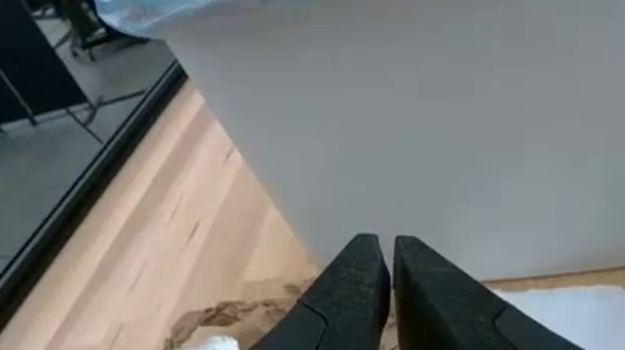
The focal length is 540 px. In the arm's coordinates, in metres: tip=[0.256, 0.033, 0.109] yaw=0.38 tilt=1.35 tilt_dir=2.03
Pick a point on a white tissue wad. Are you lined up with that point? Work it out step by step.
White tissue wad: at (605, 319)
Where the gripper would land if lowered straight down: below the picture
Error right in the picture ≈ 0.055 m
Error up in the picture ≈ 0.064 m
Picture right, in the arm's axes = (cos(yaw), sin(yaw)) = (cos(0.38), sin(0.38)) = (0.929, 0.371)
Picture up, in the arm's axes = (-sin(yaw), cos(yaw)) = (-0.371, 0.929)
Move = error right × picture right + error up × picture up = 0.055 × (0.929, 0.371) + 0.064 × (-0.371, 0.929) = (0.027, 0.080) m
Target = tip + move = (0.256, 0.033) + (0.027, 0.080) = (0.283, 0.113) m
Length of the move = √(0.027² + 0.080²) = 0.084 m
Lined up (within 0.02 m)? 0.084 ≥ 0.02, so no
